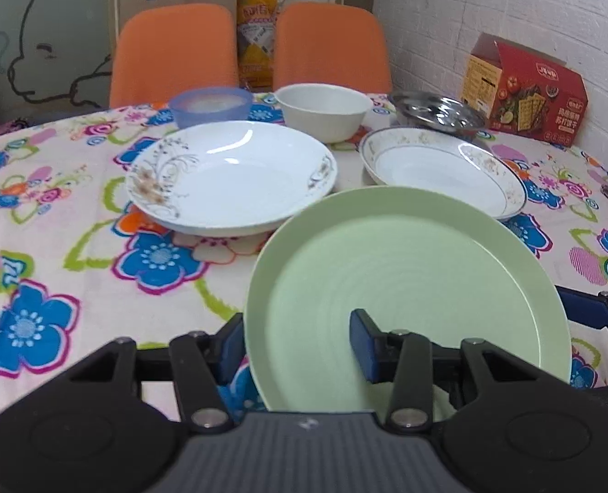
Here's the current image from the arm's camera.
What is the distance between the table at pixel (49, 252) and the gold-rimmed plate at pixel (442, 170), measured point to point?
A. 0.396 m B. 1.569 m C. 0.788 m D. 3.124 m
A
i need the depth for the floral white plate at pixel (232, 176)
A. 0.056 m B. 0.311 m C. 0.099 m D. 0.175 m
B
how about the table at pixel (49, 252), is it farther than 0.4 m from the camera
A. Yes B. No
B
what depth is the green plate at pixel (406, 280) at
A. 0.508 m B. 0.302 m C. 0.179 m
C
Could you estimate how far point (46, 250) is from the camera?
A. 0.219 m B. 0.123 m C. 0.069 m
A
